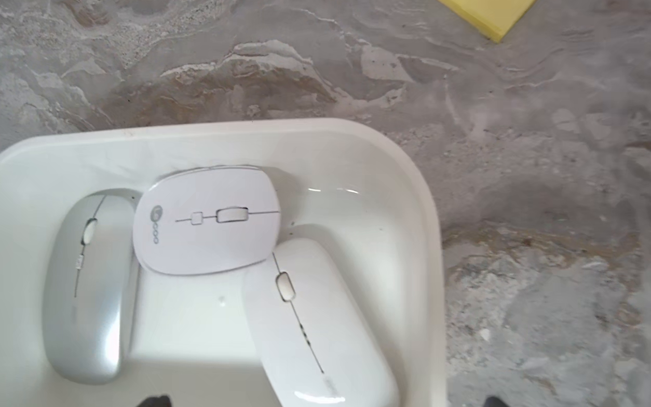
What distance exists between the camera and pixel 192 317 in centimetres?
22.5

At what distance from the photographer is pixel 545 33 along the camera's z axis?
215mm

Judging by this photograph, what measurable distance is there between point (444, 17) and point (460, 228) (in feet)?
0.418

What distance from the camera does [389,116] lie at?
0.734 feet

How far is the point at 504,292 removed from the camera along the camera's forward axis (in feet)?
0.639

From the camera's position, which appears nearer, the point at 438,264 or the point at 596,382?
the point at 438,264

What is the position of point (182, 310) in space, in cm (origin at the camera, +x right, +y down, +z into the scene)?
(-9.4, 6.6, 22.7)

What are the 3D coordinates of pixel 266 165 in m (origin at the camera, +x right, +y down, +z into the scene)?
(-0.034, -0.020, 0.202)

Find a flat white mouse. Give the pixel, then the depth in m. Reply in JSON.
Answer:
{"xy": [207, 221], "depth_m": 0.197}

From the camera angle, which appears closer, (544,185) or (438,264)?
(438,264)

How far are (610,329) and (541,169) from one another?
8.7cm

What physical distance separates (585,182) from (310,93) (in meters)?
0.172

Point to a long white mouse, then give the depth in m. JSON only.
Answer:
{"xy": [322, 346], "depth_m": 0.177}

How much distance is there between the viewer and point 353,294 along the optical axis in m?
0.208

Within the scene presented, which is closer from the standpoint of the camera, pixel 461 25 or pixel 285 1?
pixel 461 25

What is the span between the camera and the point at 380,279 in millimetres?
207

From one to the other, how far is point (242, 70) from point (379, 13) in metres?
0.101

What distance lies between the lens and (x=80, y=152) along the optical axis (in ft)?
0.652

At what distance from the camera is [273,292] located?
0.194 m
